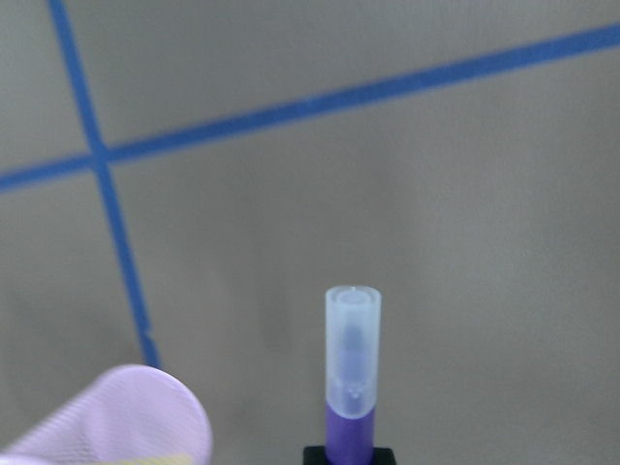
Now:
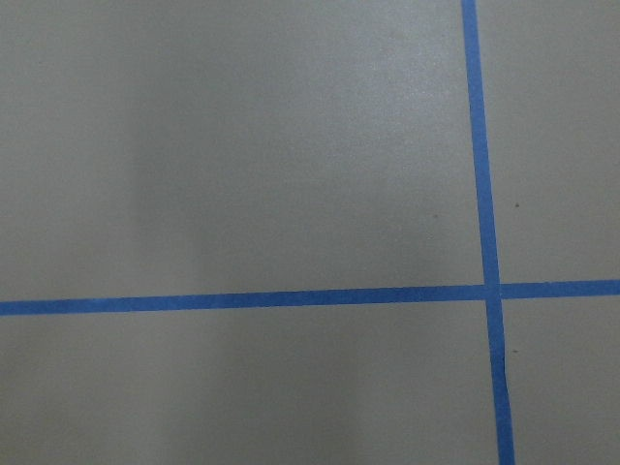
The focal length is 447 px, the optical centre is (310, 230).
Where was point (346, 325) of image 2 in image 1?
out of view
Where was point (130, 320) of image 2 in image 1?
[361, 121]
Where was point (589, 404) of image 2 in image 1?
out of view
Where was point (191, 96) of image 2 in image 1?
out of view
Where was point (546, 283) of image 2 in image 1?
out of view
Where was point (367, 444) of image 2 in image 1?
out of view
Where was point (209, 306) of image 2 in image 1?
[472, 80]
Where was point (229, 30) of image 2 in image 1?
out of view
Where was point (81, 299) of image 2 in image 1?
[289, 107]
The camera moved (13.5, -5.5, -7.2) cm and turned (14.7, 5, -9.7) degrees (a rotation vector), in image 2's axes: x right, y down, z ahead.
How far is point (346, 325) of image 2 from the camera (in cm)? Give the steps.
In image 1: out of view, so can't triangulate
Depth by eye ≈ 29.9 cm
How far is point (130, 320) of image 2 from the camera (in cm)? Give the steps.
In image 1: (361, 121)
Lens distortion: small
Corrected for the turn = (361, 121) rotated by (-14.7, -5, 9.7) degrees = (328, 244)
Shift in x = 328 − 130 = 198 px
Pixels from centre = 328 − 310 = 18 px
Depth = (focal length × move right − pixels from centre × move ahead) ÷ shift = (447 × 13.5 − 18 × (-7.2)) ÷ 198 = (6034.5 − (-129.6)) ÷ 198 = 6164.1 ÷ 198 = 31.1 cm
